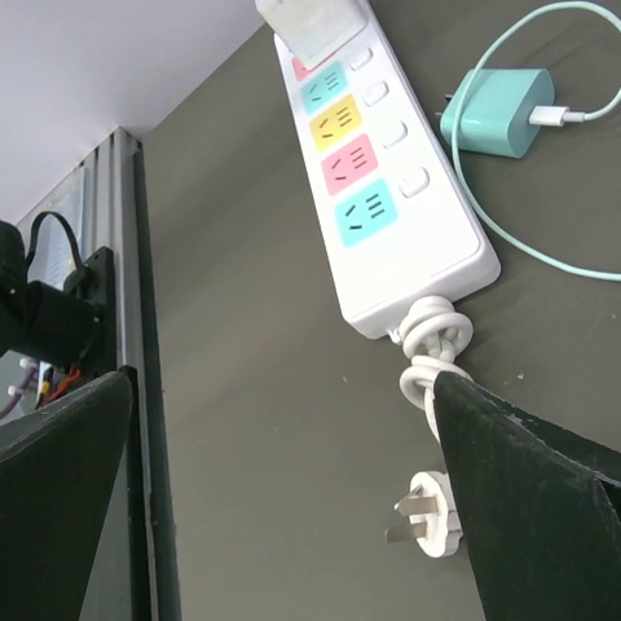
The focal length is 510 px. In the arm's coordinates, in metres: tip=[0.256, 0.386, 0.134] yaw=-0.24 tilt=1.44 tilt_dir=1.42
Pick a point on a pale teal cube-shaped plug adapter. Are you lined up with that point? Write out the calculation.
Pale teal cube-shaped plug adapter: pixel (494, 126)
Spot straight below the gripper: (432, 468)
Error right in the image ≈ 0.069 m
Error up in the image ≈ 0.156 m
Image right, in the arm's axes = (cos(yaw), sin(yaw)) = (cos(-0.24), sin(-0.24)) = (0.971, -0.238)
Image up, in the arm's axes = (-sin(yaw), cos(yaw)) = (0.238, 0.971)
Move = error right · image right + error up · image up = 0.069 · (0.971, -0.238) + 0.156 · (0.238, 0.971) = (0.104, 0.135) m
Goal = tip + move = (0.256, 0.386) + (0.104, 0.135) = (0.360, 0.521) m
Length of the move = √(0.104² + 0.135²) = 0.170 m
Lined up (within 0.02 m)? 0.170 ≥ 0.02, so no
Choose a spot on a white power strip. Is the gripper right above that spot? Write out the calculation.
White power strip: pixel (405, 239)
Spot straight below the gripper: (432, 468)
Error right in the image ≈ 0.014 m (as if seen from straight overhead; perspective puts the point's pixel left of the landing spot)
Error up in the image ≈ 0.105 m
Image right, in the arm's axes = (cos(yaw), sin(yaw)) = (cos(-0.24), sin(-0.24)) = (0.971, -0.238)
Image up, in the arm's axes = (-sin(yaw), cos(yaw)) = (0.238, 0.971)
Move = error right · image right + error up · image up = 0.014 · (0.971, -0.238) + 0.105 · (0.238, 0.971) = (0.039, 0.099) m
Goal = tip + move = (0.256, 0.386) + (0.039, 0.099) = (0.295, 0.485) m
Length of the move = √(0.039² + 0.099²) = 0.106 m
Lined up (within 0.02 m)? 0.106 ≥ 0.02, so no
